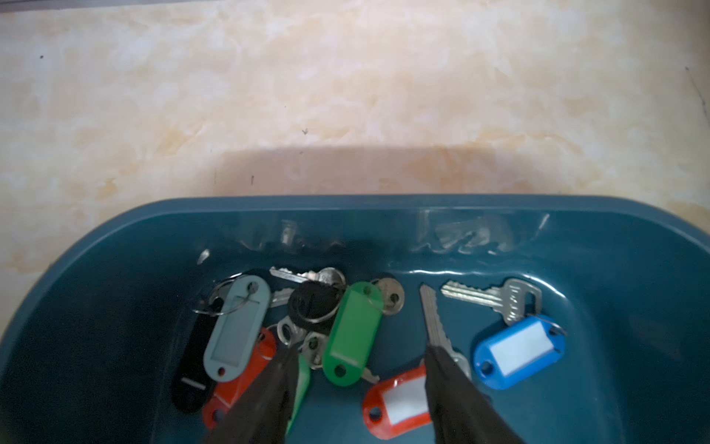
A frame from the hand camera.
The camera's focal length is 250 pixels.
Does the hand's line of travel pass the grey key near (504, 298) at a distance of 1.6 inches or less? no
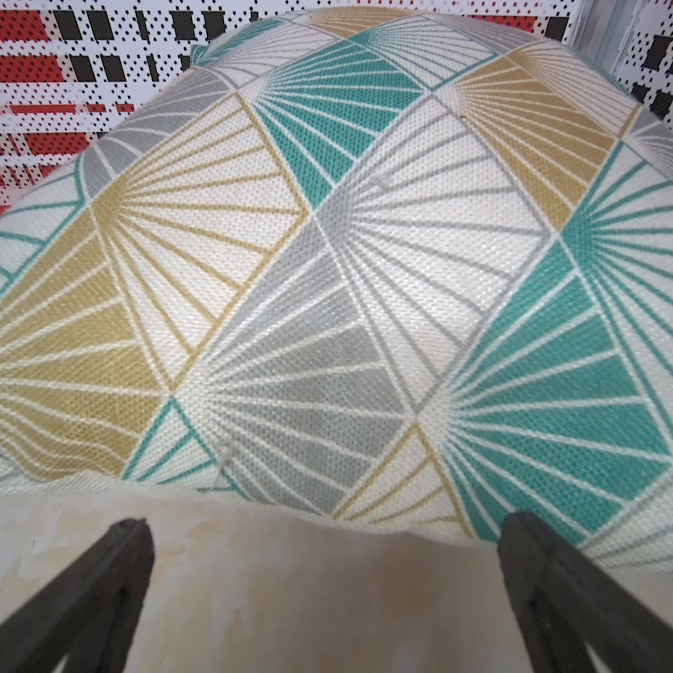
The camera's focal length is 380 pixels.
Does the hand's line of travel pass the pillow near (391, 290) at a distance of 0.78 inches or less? no
